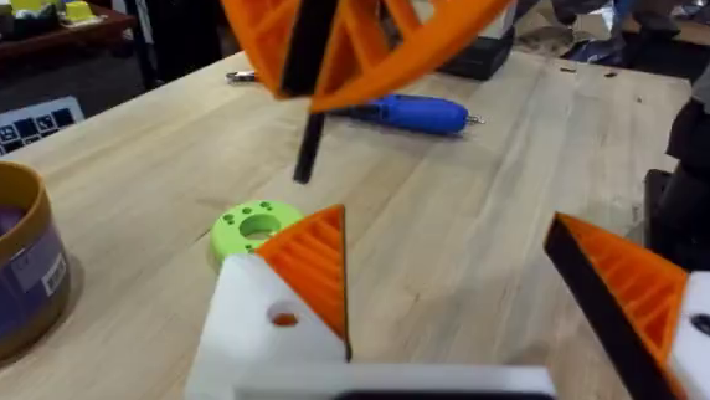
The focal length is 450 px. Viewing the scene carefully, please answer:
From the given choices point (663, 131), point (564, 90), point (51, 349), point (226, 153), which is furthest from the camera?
point (564, 90)

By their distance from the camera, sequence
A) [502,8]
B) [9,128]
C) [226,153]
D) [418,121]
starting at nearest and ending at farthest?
[502,8]
[226,153]
[418,121]
[9,128]

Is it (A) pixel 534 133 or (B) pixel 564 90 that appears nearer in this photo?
(A) pixel 534 133

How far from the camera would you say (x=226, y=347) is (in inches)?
4.92

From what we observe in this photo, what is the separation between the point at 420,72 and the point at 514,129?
59.3 cm

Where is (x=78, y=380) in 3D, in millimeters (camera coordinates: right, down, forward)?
(-193, 126, 308)

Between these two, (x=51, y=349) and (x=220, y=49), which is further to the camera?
(x=220, y=49)

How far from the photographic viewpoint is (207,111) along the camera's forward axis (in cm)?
66.4

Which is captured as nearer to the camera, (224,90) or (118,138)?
(118,138)

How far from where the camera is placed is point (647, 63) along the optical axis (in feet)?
5.053

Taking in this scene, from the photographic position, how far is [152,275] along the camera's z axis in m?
0.391

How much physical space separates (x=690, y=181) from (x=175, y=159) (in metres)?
0.537

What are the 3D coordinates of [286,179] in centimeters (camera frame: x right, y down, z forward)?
(-8.0, -2.4, 52.0)

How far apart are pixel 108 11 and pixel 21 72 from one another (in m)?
2.352

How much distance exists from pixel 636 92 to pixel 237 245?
2.329ft

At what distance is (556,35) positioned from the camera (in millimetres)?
1478

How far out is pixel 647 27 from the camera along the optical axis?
1489 mm

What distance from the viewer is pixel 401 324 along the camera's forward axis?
358 millimetres

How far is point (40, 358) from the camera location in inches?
12.63

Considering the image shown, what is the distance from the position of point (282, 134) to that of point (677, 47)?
4.873 feet

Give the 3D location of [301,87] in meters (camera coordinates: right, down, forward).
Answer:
(-0.012, -0.025, 0.100)

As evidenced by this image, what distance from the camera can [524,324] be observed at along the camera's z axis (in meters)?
0.363

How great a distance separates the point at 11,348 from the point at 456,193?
16.64 inches
